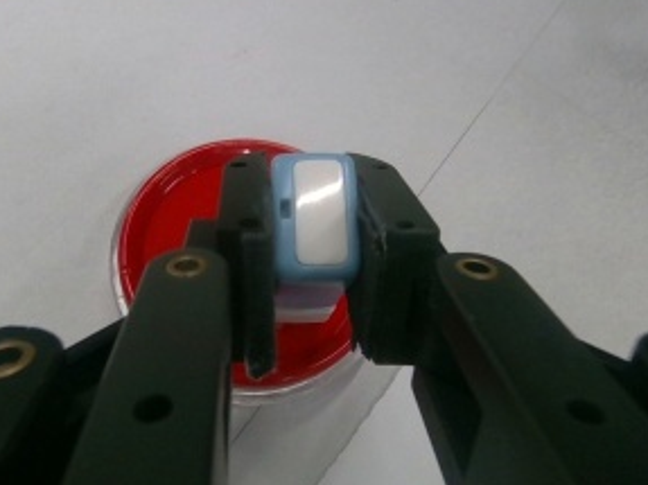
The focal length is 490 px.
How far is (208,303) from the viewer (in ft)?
0.224

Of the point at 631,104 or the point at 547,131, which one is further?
the point at 631,104

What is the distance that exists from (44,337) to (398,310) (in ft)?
0.187

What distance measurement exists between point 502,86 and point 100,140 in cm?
16.3

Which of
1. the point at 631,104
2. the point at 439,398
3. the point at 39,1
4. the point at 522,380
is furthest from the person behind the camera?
the point at 631,104

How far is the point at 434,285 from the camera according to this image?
0.080m

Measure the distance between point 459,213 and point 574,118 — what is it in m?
0.080

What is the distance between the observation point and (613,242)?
0.632 feet

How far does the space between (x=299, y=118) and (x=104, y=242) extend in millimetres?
82

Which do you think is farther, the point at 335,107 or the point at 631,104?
the point at 631,104

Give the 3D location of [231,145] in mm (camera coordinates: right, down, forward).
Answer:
(-29, -30, 149)

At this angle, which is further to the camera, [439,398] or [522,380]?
[439,398]

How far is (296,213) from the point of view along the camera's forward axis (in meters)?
0.097

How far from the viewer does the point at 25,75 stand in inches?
6.20

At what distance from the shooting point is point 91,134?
0.507ft

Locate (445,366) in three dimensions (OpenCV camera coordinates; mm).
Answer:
(19, 19, 79)

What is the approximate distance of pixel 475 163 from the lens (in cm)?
19.2

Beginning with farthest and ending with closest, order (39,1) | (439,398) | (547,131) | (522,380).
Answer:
(547,131) > (39,1) > (439,398) > (522,380)

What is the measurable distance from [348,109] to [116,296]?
4.39 inches

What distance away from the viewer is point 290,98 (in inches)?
7.20

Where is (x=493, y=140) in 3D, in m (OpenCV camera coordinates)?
(0.066, -0.040, 0.200)

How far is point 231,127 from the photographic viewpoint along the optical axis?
17.0cm

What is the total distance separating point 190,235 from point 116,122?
92mm
